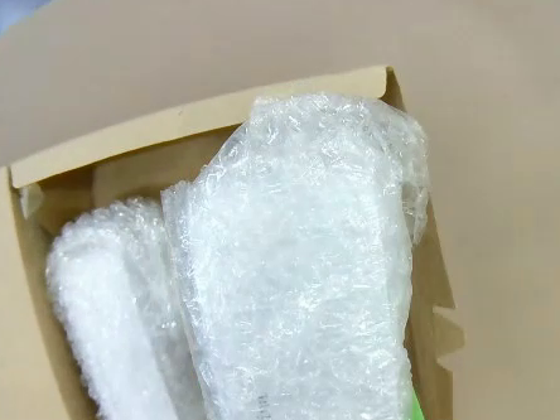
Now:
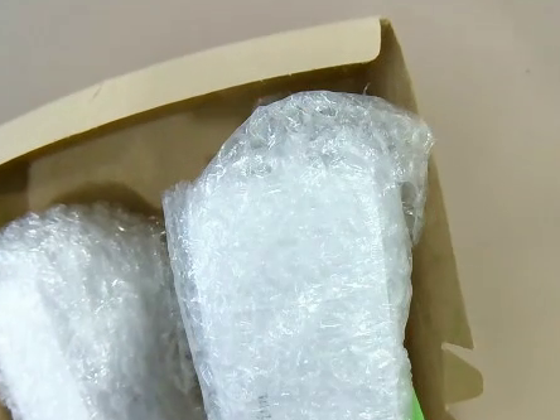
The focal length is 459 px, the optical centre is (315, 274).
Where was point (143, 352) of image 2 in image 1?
hidden
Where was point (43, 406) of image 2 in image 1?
[115, 354]
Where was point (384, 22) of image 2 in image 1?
[389, 68]
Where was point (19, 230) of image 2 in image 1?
[106, 213]
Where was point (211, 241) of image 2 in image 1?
moved
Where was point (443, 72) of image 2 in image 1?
[438, 101]
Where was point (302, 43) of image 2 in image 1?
[331, 84]
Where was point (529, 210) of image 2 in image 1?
[509, 213]
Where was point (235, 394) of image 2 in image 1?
moved
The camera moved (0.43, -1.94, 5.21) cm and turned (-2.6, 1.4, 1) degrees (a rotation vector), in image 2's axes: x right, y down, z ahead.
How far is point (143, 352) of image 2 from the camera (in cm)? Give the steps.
Match in image 1: hidden, so can't triangulate
Estimated depth ≈ 15.8 cm
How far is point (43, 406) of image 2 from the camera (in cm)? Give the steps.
Match in image 1: (115, 354)
Lens distortion: too large to triangulate
Estimated depth ≈ 14.7 cm
